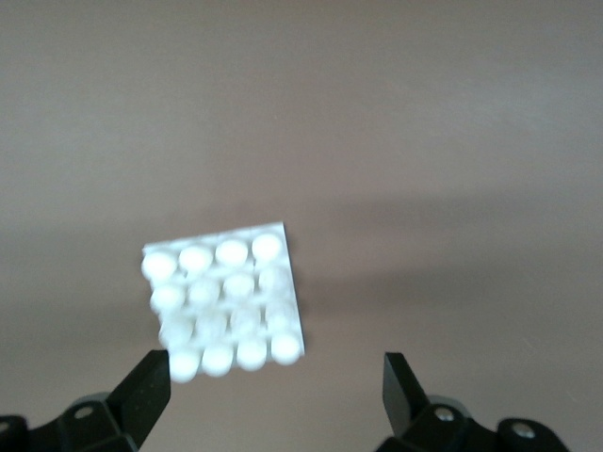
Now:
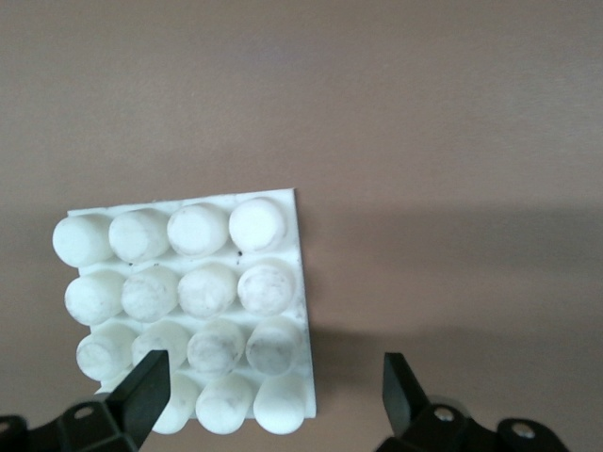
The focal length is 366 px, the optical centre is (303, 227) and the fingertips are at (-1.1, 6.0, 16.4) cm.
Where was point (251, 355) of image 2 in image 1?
[268, 320]
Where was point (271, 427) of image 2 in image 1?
[283, 359]
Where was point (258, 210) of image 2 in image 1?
[267, 239]
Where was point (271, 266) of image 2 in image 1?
[276, 269]
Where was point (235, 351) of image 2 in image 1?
[257, 320]
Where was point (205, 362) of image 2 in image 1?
[242, 327]
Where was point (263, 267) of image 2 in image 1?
[272, 270]
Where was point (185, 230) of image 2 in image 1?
[227, 253]
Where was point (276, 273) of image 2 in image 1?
[280, 272]
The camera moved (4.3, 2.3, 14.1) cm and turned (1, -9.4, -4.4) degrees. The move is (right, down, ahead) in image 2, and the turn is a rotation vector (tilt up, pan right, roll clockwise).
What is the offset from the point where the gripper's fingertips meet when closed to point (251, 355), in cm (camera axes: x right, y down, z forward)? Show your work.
In image 1: (268, 320)
Lens distortion: small
With the camera's turn undone = (268, 320) rotated by (-1, 9.4, 4.4) degrees = (321, 326)
Shift in x = 321 - 251 = 70 px
Pixels from centre = 321 - 303 = 18 px
Depth = (focal length * move right - pixels from centre * move ahead) / shift = (366 * 4.3 - 18 * 14.1) / 70 = (1573.8 - 253.8) / 70 = 1320 / 70 = 18.9 cm
Right of the camera = (x - centre x) * depth / focal length = (251 - 303) * 18.9 / 366 = -2.7 cm
Down from the camera = (y - centre y) * depth / focal length = (355 - 227) * 18.9 / 366 = 6.6 cm
From the fingertips = (right, down, depth) - fingertips = (-2.7, 6.6, 18.9) - (-1.1, 6.0, 16.4) = (-1.6, 0.6, 2.5) cm
Between the fingers? no
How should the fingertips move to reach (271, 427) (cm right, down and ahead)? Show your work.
In image 1: (283, 359)
Lens distortion: small
With the camera's turn undone = (283, 359) rotated by (-1, 9.4, 4.4) degrees = (333, 367)
Shift in x = 333 - 271 = 62 px
Pixels from centre = 333 - 303 = 30 px
Depth = (focal length * move right - pixels from centre * move ahead) / shift = (366 * 4.3 - 30 * 14.1) / 62 = (1573.8 - 423) / 62 = 1150.8 / 62 = 18.6 cm
Right of the camera = (x - centre x) * depth / focal length = (271 - 303) * 18.6 / 366 = -1.6 cm
Down from the camera = (y - centre y) * depth / focal length = (427 - 227) * 18.6 / 366 = 10.2 cm
From the fingertips = (right, down, depth) - fingertips = (-1.6, 10.2, 18.6) - (-1.1, 6.0, 16.4) = (-0.5, 4.2, 2.2) cm
Between the fingers? no
